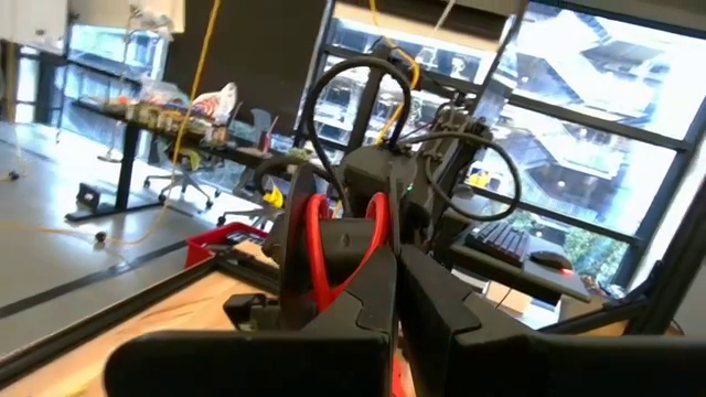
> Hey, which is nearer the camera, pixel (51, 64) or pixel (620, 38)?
Pixel (620, 38)
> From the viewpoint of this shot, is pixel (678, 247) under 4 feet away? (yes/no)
Yes
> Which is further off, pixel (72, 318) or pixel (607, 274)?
Pixel (607, 274)
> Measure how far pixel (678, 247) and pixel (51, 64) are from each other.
17.3 feet
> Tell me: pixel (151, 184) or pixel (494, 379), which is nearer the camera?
Pixel (494, 379)
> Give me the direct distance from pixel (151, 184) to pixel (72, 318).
6.9 feet
